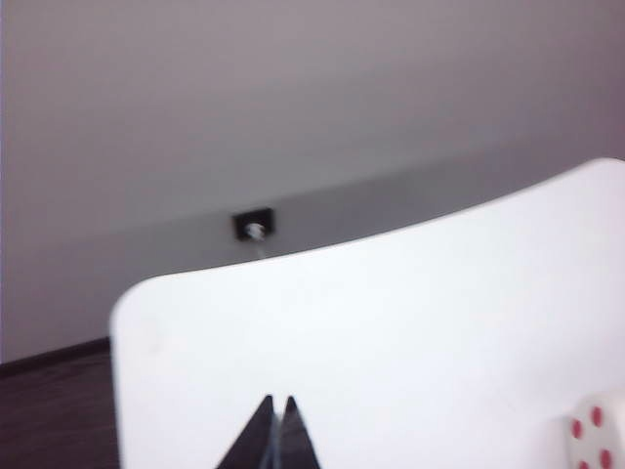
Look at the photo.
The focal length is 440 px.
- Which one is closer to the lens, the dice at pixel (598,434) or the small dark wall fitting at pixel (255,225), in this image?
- the dice
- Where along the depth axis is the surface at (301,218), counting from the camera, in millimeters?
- 998 millimeters
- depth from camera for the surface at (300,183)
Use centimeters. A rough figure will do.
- 92 centimeters
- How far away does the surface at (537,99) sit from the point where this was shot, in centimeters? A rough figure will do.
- 96 centimeters
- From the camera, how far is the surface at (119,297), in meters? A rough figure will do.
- 1.01 meters
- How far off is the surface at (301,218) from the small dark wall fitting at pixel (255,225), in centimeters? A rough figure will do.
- 11 centimeters
